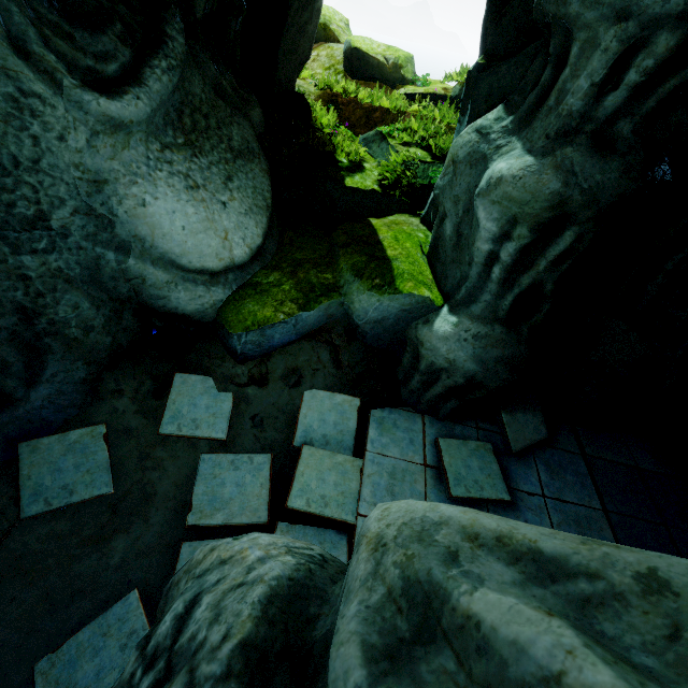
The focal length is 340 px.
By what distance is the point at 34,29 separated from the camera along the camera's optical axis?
2.76 meters

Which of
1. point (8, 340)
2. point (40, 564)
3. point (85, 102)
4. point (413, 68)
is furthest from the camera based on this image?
point (413, 68)

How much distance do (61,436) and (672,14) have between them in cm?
662

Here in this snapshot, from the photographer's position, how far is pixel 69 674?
2664 millimetres

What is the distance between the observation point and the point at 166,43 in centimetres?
351

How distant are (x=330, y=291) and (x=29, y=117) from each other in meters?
3.14

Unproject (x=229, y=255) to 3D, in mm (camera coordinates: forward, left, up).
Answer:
(4047, 1347, 1043)

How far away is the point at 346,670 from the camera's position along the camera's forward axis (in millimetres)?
746

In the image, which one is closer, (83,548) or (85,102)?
(85,102)

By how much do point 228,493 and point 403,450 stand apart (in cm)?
220

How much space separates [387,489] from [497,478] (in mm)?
1443

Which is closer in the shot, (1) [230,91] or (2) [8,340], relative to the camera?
(2) [8,340]

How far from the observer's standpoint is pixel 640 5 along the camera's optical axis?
256 centimetres

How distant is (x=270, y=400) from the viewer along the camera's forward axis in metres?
4.48

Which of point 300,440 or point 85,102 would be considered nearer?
point 85,102

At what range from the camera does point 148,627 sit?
9.46 ft

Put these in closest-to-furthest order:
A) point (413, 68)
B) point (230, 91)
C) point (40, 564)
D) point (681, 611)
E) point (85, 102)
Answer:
point (681, 611)
point (85, 102)
point (40, 564)
point (230, 91)
point (413, 68)

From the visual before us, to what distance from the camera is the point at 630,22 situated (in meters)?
2.64

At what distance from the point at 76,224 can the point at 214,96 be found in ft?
7.77

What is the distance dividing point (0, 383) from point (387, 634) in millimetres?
4545

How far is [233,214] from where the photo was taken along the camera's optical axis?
4121 mm

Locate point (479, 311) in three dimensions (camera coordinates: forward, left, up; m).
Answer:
(4.23, -1.67, 0.40)

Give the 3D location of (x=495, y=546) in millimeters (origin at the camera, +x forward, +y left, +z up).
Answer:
(927, -407, -546)
